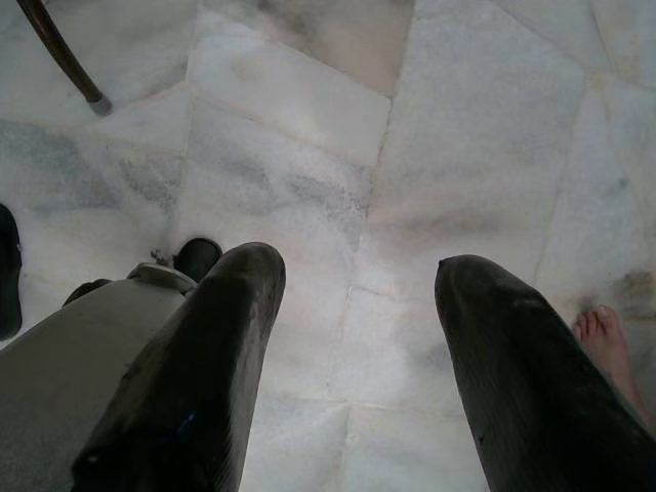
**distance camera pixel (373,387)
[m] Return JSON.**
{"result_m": 0.688}

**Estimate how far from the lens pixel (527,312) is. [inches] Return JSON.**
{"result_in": 2.7}

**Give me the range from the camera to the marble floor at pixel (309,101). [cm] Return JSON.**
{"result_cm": 62.7}

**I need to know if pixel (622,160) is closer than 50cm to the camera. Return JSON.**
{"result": false}

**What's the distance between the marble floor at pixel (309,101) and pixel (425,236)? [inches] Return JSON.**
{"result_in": 11.0}

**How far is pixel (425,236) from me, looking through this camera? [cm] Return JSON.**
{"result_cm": 67.5}

